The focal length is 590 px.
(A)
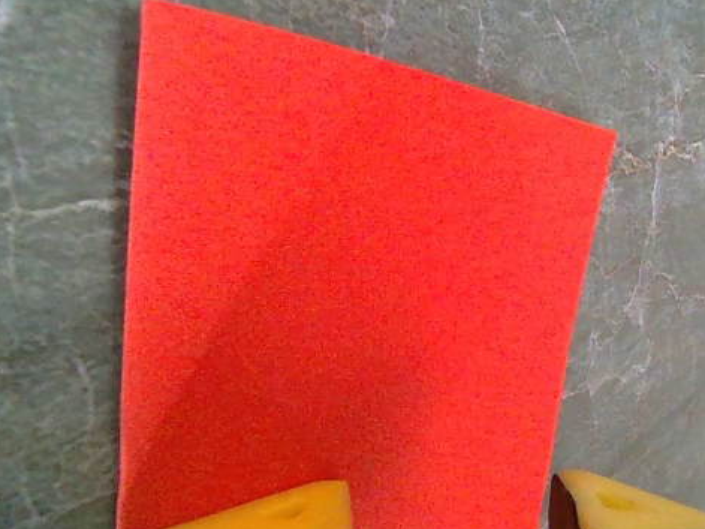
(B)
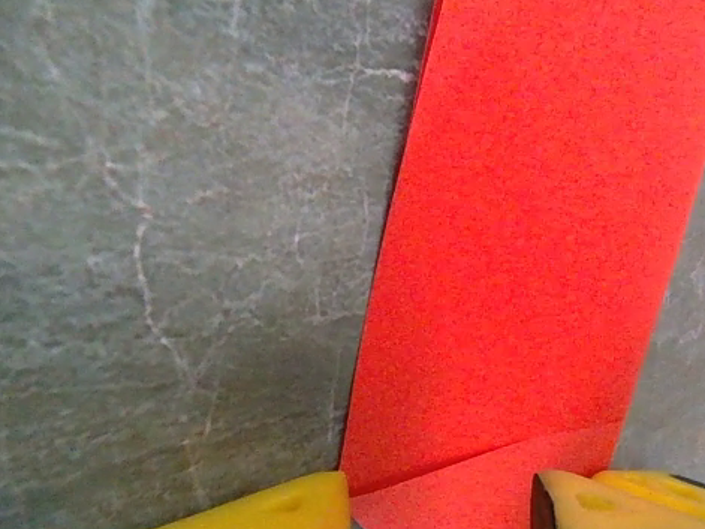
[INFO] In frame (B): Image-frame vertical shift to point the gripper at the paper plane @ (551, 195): up
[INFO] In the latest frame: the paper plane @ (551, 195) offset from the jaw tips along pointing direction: 3.9 cm
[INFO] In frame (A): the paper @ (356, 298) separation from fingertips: 3.6 cm
